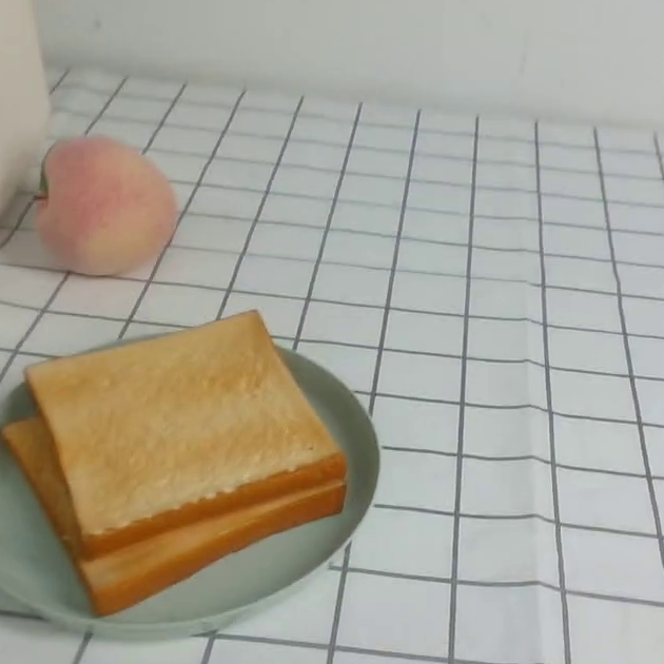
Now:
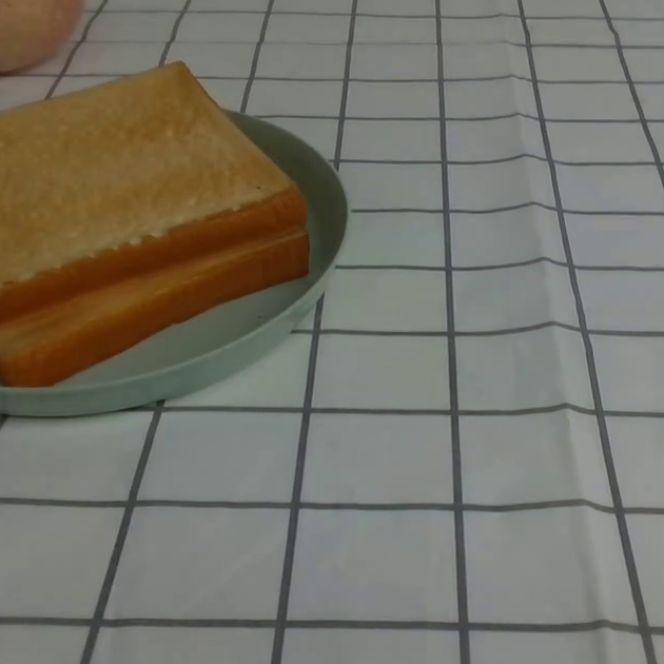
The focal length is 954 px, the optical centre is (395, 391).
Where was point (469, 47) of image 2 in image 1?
[493, 284]
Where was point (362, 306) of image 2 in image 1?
[384, 546]
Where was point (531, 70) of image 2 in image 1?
[543, 313]
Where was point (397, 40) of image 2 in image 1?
[434, 270]
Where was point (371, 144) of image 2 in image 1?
[403, 379]
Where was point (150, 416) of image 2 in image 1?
[205, 643]
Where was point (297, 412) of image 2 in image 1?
[324, 649]
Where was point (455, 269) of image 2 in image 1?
[463, 515]
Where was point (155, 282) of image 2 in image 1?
[220, 525]
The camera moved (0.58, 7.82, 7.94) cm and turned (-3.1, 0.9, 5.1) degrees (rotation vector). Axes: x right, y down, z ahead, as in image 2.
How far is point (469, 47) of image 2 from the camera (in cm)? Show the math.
Same point in image 1: (493, 284)
Lens distortion: small
Corrected for the turn = (493, 284) rotated by (3.1, -0.9, -5.1) degrees = (466, 224)
Disparity in y = 224 - 47 = 177 px
Pixels from centre = 224 - 391 = -167 px
Depth = (focal length · move down - pixels from centre · move ahead) / disparity = (954 · 7.82 - (-167) · 7.94) / 177 = (7460.28 - (-1325.98)) / 177 = 8786.26 / 177 = 49.6 cm
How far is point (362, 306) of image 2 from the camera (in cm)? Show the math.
Same point in image 1: (384, 546)
Lens distortion: small
Corrected for the turn = (384, 546) rotated by (3.1, -0.9, -5.1) degrees = (381, 495)
Disparity in y = 495 - 306 = 189 px
Pixels from centre = 495 - 391 = 104 px
Depth = (focal length · move down - pixels from centre · move ahead) / disparity = (954 · 7.82 - 104 · 7.94) / 189 = (7460.28 - 825.76) / 189 = 6634.52 / 189 = 35.1 cm
